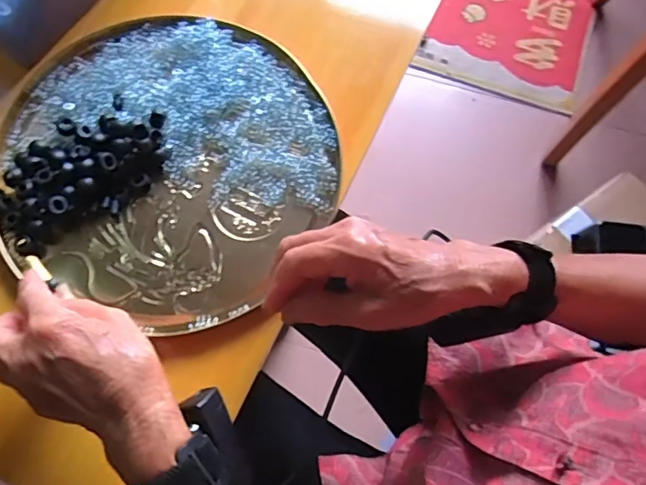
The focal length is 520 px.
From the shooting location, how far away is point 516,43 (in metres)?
1.154

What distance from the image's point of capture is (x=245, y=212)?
1.443 feet

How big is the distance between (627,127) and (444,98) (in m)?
0.364

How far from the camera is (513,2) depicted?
1.188m

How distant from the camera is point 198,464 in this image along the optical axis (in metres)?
0.298

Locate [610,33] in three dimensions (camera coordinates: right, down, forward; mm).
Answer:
(600, -443, 1168)

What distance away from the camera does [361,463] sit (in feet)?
1.521

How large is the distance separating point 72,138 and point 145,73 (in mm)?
91

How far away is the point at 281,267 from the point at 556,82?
3.229 ft

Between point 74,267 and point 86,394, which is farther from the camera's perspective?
point 74,267

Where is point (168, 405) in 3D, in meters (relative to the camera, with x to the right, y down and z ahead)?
(-0.094, 0.098, 0.307)

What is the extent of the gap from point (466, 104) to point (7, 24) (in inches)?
35.60

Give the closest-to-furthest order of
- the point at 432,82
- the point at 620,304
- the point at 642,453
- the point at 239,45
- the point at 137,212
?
the point at 642,453
the point at 620,304
the point at 137,212
the point at 239,45
the point at 432,82

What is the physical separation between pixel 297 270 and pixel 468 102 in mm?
885

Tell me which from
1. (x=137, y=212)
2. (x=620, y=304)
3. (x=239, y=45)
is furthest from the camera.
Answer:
(x=239, y=45)

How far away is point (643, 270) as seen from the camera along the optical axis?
0.396 m

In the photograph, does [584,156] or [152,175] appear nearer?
[152,175]

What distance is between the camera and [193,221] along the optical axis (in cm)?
43.3

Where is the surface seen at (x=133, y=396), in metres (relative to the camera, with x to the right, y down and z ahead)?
(-0.112, 0.089, 0.297)

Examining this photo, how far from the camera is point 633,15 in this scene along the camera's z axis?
113.6 cm

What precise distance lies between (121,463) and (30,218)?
0.709 ft

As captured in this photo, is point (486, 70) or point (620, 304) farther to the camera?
point (486, 70)

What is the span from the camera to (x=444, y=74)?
1.112 m
